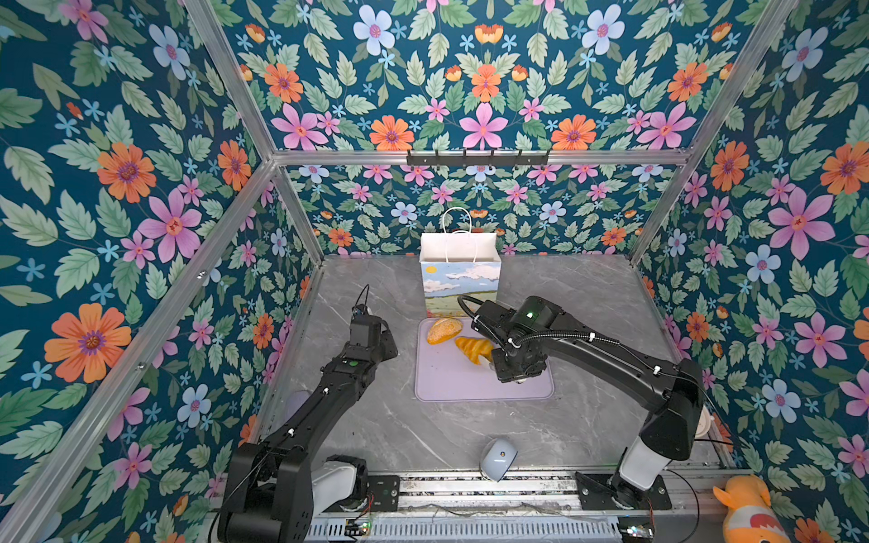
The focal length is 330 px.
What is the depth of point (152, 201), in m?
0.615
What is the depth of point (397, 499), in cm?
75.1
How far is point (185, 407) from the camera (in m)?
0.696
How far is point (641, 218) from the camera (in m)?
1.139
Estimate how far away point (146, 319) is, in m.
0.594
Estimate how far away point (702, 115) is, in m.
0.872
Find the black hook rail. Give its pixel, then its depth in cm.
(437, 160), 93.9 cm
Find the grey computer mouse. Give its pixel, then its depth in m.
(498, 455), 0.726 m
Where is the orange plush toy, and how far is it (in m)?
(750, 517), 0.661 m
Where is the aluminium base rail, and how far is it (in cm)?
(521, 492), 77.1 cm
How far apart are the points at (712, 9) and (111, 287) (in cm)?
126.2
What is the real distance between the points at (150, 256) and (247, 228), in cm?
29.4
